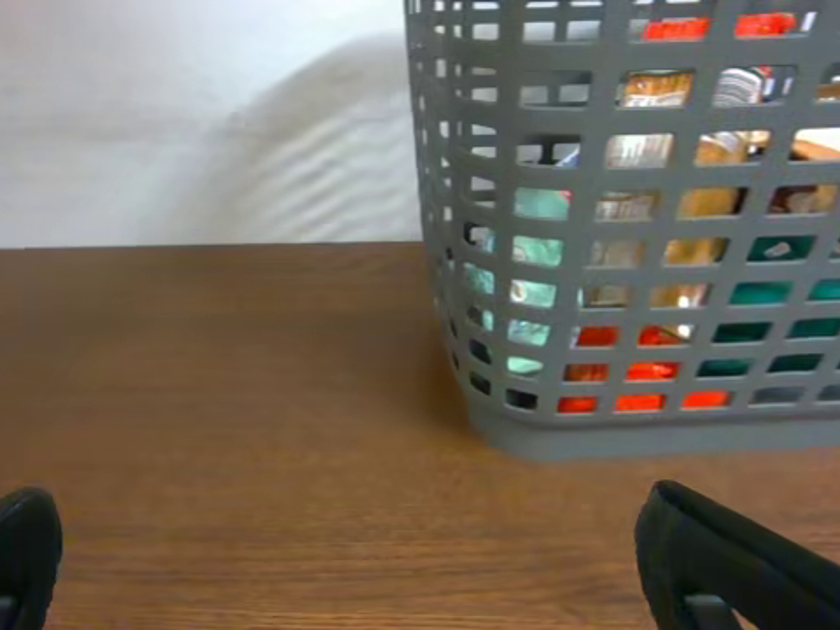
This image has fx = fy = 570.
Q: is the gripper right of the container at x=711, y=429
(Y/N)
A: N
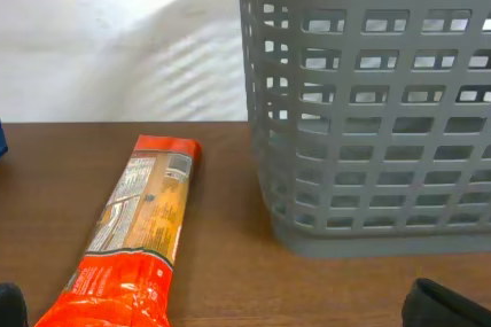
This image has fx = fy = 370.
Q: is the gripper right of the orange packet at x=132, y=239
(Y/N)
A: Y
